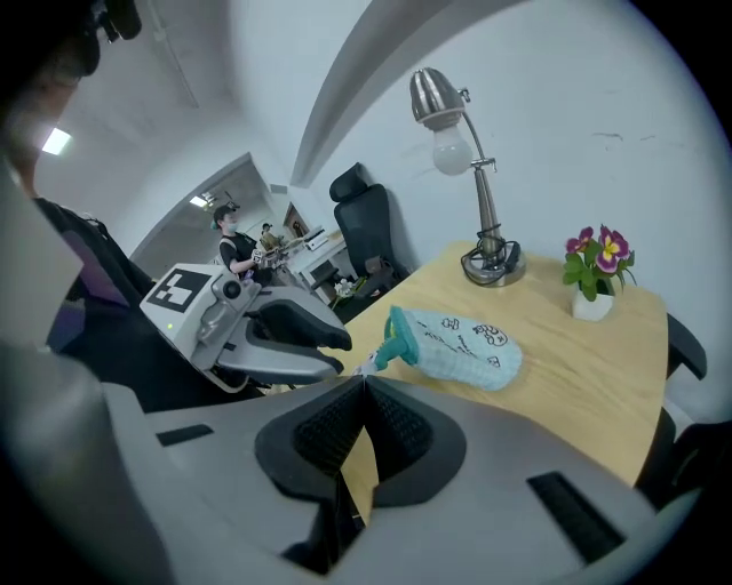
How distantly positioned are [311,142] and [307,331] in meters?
1.400

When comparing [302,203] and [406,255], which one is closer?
[406,255]

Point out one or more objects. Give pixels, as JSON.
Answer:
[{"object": "pouch", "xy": [460, 346]}]

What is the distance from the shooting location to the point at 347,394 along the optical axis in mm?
86

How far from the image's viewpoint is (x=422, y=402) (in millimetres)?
71

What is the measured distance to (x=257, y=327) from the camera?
14.5cm

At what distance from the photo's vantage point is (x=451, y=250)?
519mm

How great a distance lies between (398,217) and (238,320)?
3.267 ft

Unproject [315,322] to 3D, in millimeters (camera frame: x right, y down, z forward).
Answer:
(-42, 28, 143)

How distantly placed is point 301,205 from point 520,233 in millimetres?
2233

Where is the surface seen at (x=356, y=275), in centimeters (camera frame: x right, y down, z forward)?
(-6.5, -12.5, 150.5)

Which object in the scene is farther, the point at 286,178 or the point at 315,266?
the point at 286,178

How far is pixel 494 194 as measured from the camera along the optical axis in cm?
44.9

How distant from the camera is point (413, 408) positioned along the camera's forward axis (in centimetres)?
6.7

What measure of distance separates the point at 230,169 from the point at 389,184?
6.747 feet

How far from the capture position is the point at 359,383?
0.100 meters

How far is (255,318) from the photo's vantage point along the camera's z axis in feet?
0.487

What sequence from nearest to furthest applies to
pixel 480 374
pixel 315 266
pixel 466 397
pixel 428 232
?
pixel 480 374, pixel 466 397, pixel 428 232, pixel 315 266
